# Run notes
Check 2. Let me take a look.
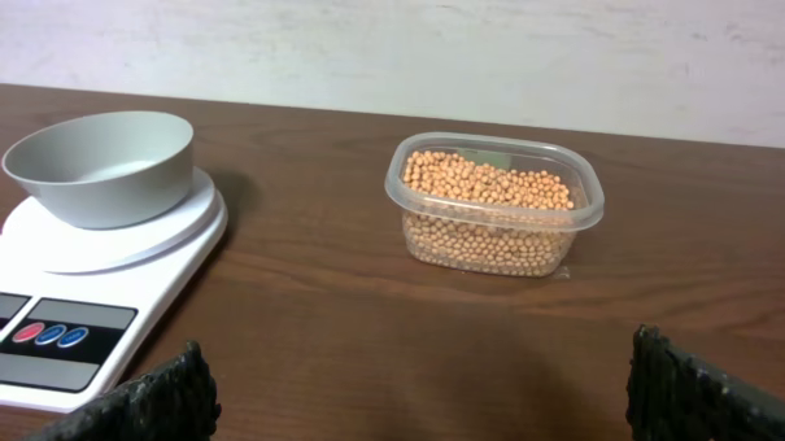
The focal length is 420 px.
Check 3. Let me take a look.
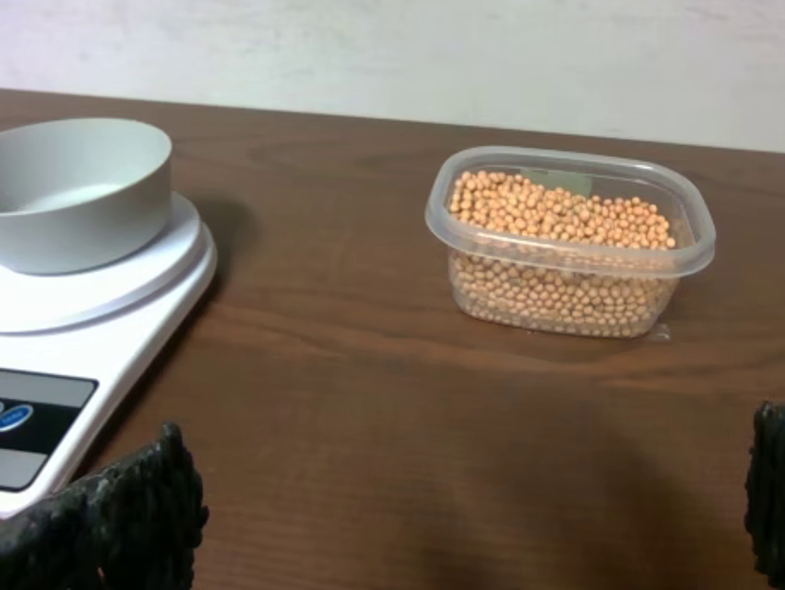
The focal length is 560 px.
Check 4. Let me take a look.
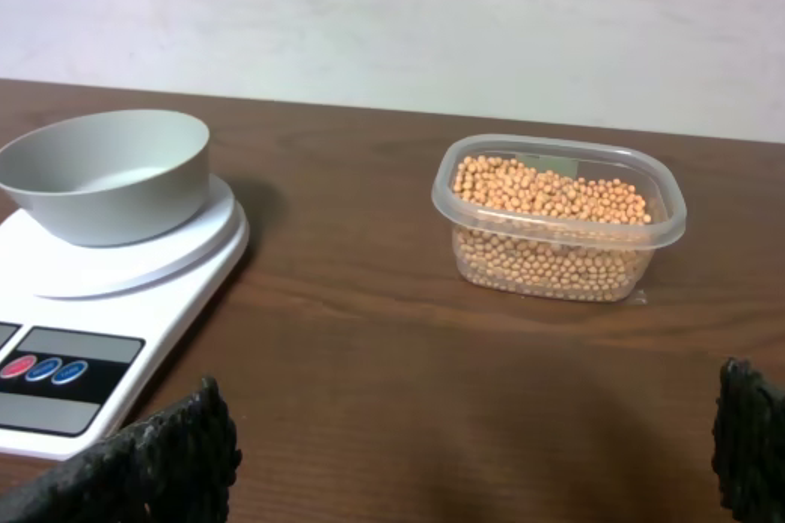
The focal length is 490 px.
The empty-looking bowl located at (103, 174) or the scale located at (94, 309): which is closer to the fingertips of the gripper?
scale

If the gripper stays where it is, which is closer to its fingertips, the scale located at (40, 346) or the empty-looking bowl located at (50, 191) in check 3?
scale

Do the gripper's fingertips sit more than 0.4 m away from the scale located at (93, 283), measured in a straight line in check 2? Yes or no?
No

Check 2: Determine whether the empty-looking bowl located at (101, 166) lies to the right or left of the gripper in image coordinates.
left

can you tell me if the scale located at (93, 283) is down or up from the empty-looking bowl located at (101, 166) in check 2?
down

